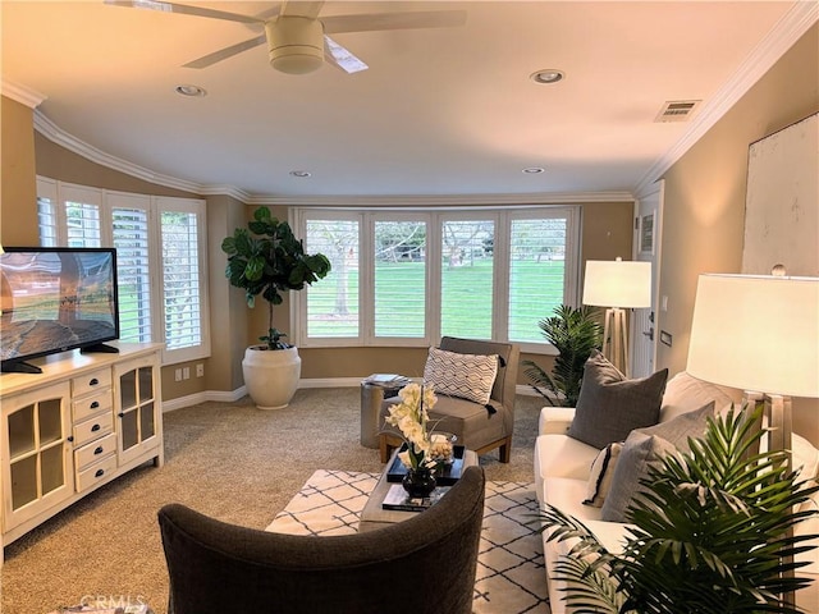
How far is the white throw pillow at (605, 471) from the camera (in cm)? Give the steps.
Edge pixels: (612, 443), (591, 506)
Actual span ≈ 27.1 cm
Span in the image = √((612 − 591)² + (506 − 443)²) = 66 px
Focal length ≈ 540 px
Distance from the camera = focal length × actual span / span in the image = 540 × 27.1 / 66 = 221.7 cm
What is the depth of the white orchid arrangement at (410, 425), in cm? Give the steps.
Edge pixels: (413, 382), (409, 468)
Actual span ≈ 38.9 cm
Span in the image = √((413 − 409)² + (468 − 382)²) = 86 px
Distance from the camera = focal length × actual span / span in the image = 540 × 38.9 / 86 = 244.3 cm
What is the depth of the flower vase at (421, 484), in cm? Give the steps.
Edge pixels: (401, 483), (436, 483)
Actual span ≈ 15.5 cm
Span in the image = 436 − 401 = 35 px
Distance from the camera = focal length × actual span / span in the image = 540 × 15.5 / 35 = 239.1 cm
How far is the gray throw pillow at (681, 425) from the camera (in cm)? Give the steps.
Edge pixels: (638, 433), (715, 402)
Actual span ≈ 31.1 cm
Span in the image = √((715 − 638)² + (433 − 402)²) = 83 px
Distance from the camera = focal length × actual span / span in the image = 540 × 31.1 / 83 = 202.3 cm
